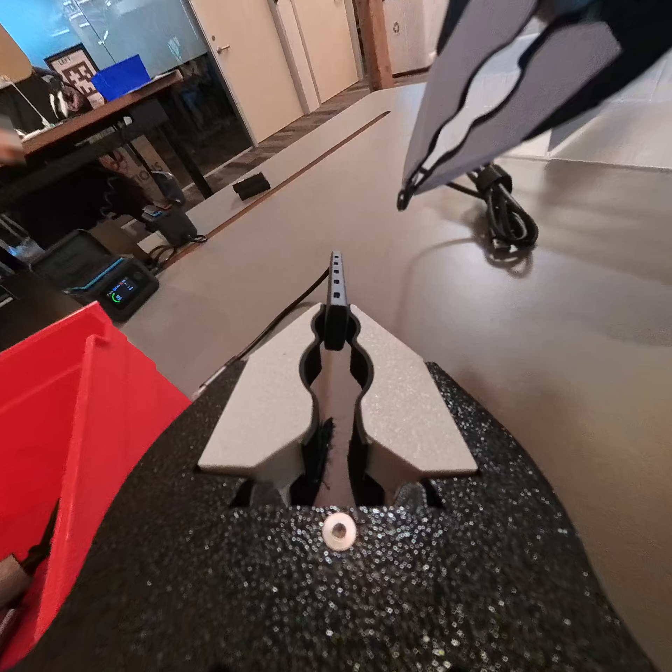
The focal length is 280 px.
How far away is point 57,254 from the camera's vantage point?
0.32m

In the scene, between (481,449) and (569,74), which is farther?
(569,74)

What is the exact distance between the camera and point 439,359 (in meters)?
0.18

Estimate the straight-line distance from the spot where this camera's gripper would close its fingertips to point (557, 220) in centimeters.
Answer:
21.6

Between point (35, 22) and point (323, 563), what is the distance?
4102 mm

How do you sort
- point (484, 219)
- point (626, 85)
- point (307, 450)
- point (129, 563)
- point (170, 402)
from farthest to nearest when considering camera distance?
point (484, 219) → point (170, 402) → point (626, 85) → point (307, 450) → point (129, 563)

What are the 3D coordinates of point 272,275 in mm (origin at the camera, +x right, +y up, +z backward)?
(-70, 66, -310)

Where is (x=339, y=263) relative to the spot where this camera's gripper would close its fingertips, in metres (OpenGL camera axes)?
(0.002, 0.026, -0.007)

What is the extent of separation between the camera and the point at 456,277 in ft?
0.74

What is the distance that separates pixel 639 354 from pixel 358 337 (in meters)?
0.16

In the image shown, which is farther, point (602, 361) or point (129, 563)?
point (602, 361)

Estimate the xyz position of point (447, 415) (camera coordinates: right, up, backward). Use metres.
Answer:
(0.030, -0.022, -0.076)

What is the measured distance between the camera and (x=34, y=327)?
408 mm

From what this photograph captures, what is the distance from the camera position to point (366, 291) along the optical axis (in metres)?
0.25

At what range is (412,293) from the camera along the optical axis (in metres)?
0.23

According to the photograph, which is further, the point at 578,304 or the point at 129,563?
the point at 578,304

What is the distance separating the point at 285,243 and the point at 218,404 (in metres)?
0.30

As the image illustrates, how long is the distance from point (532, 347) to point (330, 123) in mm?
690

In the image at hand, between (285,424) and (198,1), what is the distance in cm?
448.6

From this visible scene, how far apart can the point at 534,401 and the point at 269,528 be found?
0.16 m

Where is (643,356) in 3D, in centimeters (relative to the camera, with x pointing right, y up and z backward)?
(16.3, -1.1, -15.0)

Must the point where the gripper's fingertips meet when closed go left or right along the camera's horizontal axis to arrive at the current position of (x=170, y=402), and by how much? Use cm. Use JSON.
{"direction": "left", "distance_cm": 10.4}

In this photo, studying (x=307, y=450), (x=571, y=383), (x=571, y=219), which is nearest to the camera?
(x=307, y=450)

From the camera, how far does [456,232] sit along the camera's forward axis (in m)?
0.26

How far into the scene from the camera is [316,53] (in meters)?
3.70

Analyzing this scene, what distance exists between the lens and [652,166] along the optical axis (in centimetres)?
23.9

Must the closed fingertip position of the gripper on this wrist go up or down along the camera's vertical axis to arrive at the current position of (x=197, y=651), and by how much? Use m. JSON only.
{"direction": "down", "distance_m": 0.058}
